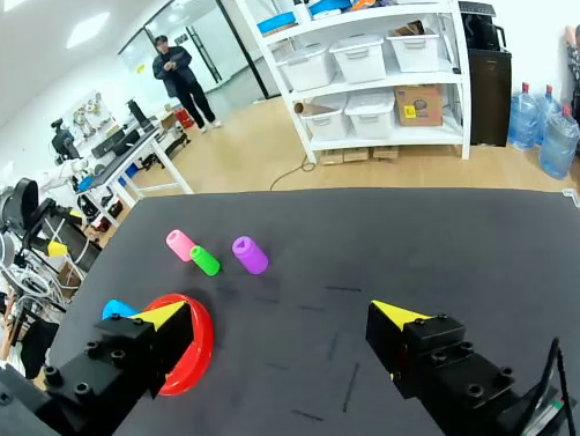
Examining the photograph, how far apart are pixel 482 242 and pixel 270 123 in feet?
8.712

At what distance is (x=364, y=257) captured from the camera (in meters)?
0.310

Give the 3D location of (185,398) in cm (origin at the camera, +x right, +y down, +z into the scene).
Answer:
(-14.4, 25.0, 24.7)

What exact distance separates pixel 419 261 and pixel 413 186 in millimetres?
1183

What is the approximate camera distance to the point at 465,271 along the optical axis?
0.768ft

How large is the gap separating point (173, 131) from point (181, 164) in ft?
3.359

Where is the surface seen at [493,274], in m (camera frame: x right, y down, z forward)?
(0.245, 0.067, 0.211)

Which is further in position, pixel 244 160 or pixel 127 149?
pixel 244 160

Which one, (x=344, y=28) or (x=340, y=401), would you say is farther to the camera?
(x=344, y=28)

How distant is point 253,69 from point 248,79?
245mm

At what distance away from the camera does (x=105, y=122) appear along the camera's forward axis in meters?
3.014

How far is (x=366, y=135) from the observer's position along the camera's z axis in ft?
4.724

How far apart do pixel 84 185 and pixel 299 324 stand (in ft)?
7.219

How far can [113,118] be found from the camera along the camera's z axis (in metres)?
3.173

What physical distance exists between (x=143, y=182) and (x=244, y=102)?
6.578 ft

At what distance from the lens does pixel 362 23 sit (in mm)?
1188

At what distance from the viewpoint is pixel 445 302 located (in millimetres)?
223

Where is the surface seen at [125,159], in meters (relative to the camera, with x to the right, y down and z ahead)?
(-1.160, -0.420, 1.407)

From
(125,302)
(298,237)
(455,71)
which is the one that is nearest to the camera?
(298,237)

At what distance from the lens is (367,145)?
1478 mm

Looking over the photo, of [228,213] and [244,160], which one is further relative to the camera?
[244,160]

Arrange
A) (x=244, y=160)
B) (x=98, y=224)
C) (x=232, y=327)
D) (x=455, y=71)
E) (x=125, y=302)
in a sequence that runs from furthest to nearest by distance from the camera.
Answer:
(x=98, y=224) > (x=244, y=160) > (x=455, y=71) > (x=125, y=302) > (x=232, y=327)

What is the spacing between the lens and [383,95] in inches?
52.07
